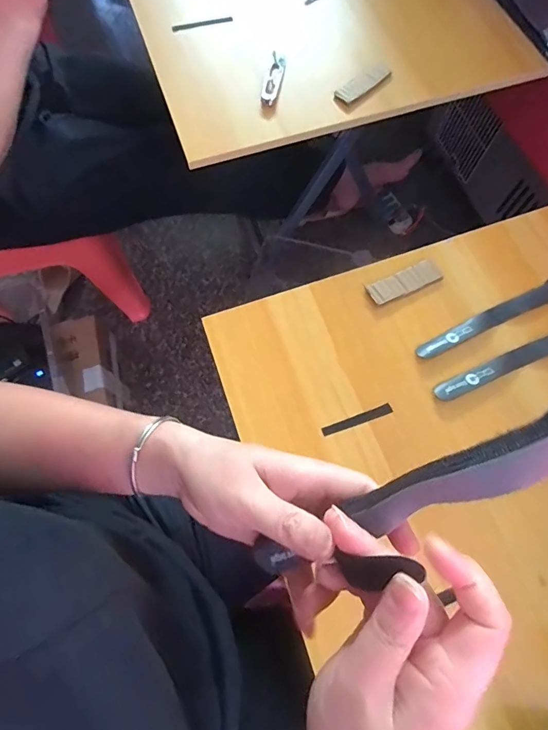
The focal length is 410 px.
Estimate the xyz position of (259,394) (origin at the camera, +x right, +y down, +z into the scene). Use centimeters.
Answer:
(-1.5, 2.9, 42.3)

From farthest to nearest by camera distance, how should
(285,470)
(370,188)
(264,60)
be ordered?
1. (370,188)
2. (264,60)
3. (285,470)

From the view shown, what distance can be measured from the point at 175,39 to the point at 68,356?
57.8 centimetres

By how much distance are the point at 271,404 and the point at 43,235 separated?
530mm

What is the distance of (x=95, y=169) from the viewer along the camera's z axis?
25.57 inches

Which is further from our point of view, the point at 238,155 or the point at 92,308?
the point at 92,308

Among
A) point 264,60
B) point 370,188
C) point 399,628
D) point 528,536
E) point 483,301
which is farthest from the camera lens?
point 370,188

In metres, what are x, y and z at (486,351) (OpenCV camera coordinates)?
(0.227, -0.016, 0.435)

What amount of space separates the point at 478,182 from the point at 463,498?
3.487 ft

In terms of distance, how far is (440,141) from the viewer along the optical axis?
43.61 inches

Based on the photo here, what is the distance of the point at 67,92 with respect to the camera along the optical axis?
2.139 feet

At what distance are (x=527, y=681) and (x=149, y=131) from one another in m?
0.842

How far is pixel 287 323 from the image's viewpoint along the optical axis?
0.445m

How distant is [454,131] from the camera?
1.071m

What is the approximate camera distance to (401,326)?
1.457 feet

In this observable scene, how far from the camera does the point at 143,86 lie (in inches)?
26.04

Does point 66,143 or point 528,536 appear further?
point 66,143

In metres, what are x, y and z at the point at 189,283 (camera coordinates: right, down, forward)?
(-0.215, -0.212, 1.040)

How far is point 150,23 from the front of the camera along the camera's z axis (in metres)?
0.562

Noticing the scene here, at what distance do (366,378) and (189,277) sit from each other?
73.3 centimetres

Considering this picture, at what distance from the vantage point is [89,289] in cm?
104.2

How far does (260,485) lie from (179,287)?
0.882 m

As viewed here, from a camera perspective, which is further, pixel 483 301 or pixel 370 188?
pixel 370 188
